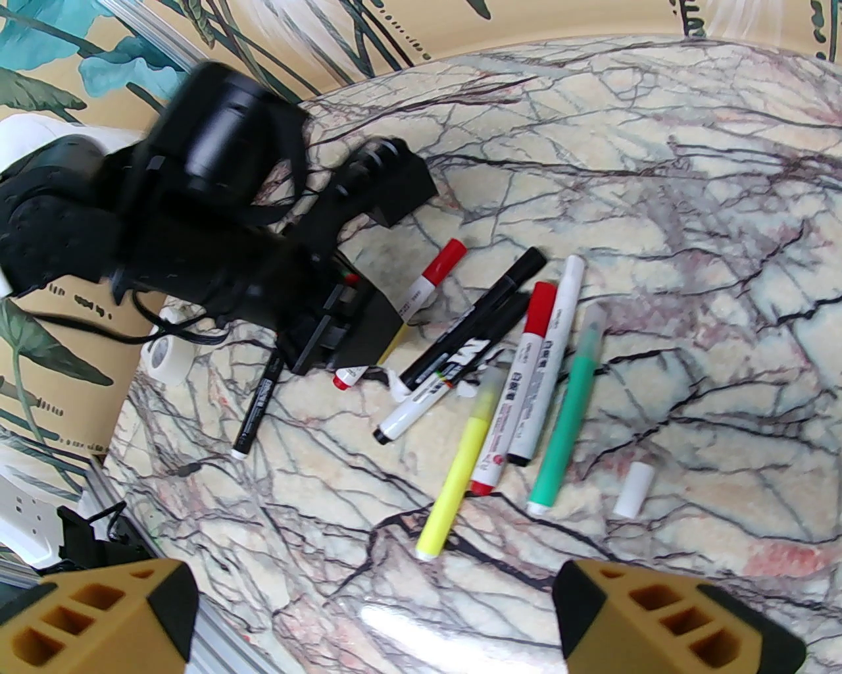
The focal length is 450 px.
> From the camera's view, does putting your hand on the right side of the red cap at (x=454, y=251) and pushing move the red cap at (x=454, y=251) toward the black pen at (x=258, y=399)?
Options: no | yes
yes
> After rotating the frame by 180°, which direction from the white pen at (x=539, y=394), right or left, would you look to find the black pen at (x=258, y=399)?
Options: right | left
right
> To touch the white cap at (x=635, y=488), would the camera have to travel farther than the black pen at (x=258, y=399) is from it?
Options: no | yes
no
> Would a robot that believes the red cap at (x=454, y=251) is further right than the white cap at (x=635, y=488) in this view be mistaken?
Options: no | yes
yes
> Suppose a depth sensor's output is colored so far things are bright and near things are dark. Which of the black pen at (x=258, y=399) or the white pen at (x=539, y=394) shows up darker?
Options: the white pen | the black pen
the white pen
